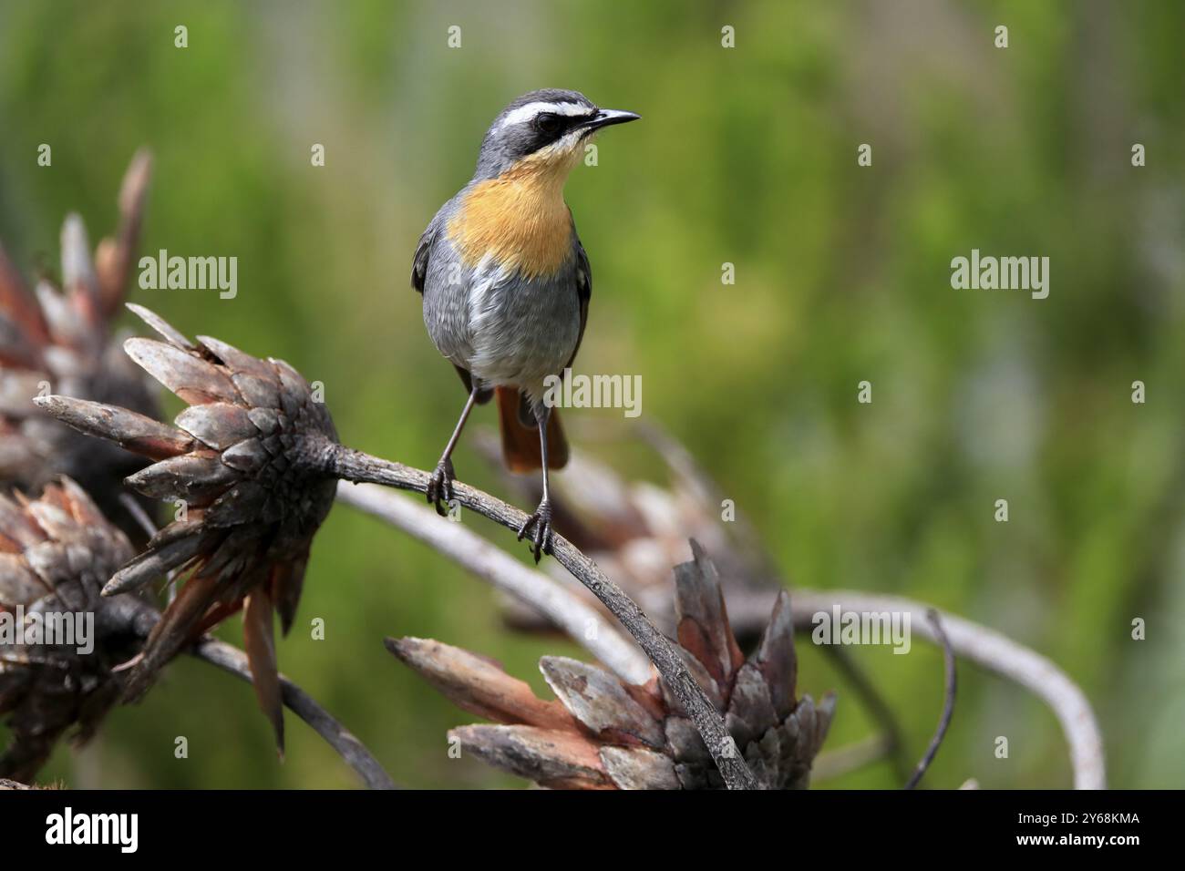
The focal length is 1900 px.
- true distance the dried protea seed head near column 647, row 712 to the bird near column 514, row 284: 169 millimetres
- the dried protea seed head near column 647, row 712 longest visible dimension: 123 millimetres
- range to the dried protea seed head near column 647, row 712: 544 millimetres
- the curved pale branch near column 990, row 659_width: 12 millimetres
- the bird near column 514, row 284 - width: 61 millimetres
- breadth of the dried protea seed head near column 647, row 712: 72 millimetres
